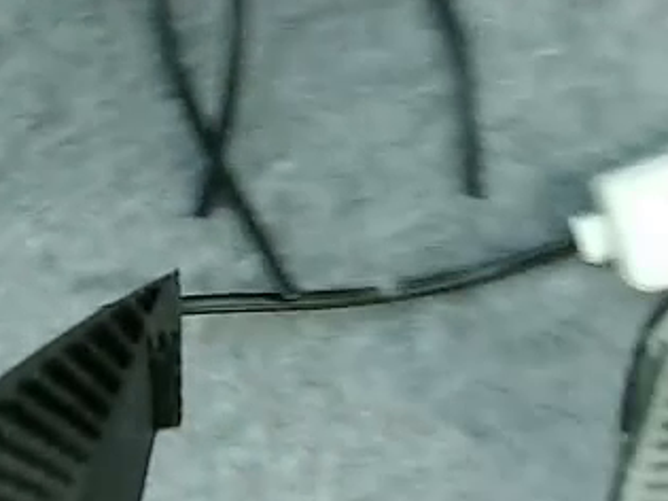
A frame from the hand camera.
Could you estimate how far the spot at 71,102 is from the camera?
approx. 255 mm

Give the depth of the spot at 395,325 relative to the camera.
approx. 266 mm

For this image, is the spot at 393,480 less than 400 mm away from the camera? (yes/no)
yes

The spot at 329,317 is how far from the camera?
approx. 267 mm

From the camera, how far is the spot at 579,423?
approx. 271 mm

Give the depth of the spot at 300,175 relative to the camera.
approx. 257 mm

